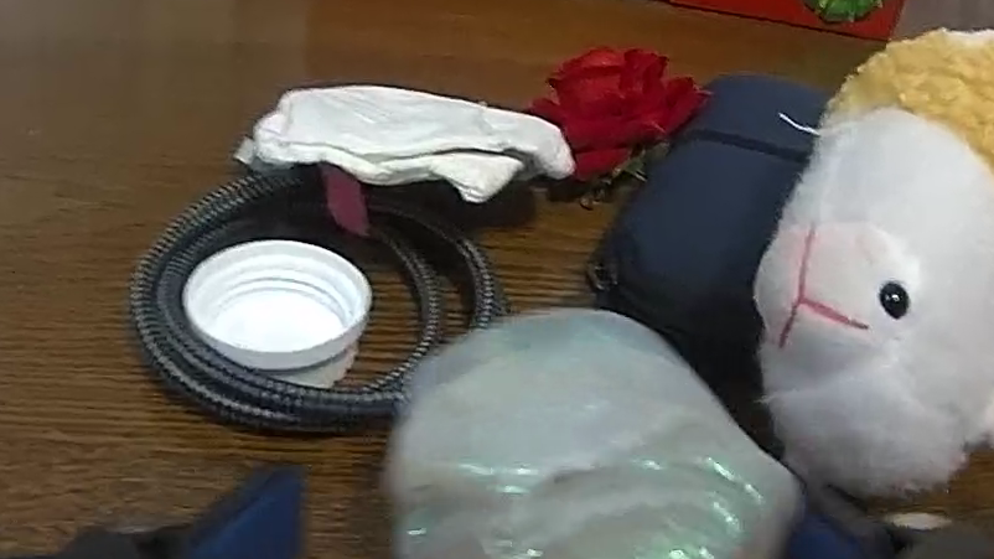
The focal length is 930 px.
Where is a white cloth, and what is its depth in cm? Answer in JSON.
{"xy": [407, 148], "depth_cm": 21.0}
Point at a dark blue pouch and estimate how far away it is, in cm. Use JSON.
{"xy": [716, 216], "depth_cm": 23.3}
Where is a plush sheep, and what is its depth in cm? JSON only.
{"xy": [927, 280], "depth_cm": 15.8}
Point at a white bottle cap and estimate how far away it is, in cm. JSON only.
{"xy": [278, 306], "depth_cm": 19.7}
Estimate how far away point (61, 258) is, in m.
0.23
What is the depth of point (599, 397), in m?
0.13
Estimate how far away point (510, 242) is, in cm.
26.0
